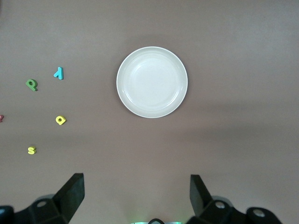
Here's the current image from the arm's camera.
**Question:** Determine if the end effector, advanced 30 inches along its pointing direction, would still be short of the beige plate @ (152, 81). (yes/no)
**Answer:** no

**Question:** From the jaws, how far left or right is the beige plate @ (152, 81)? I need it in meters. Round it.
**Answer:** 0.02 meters right

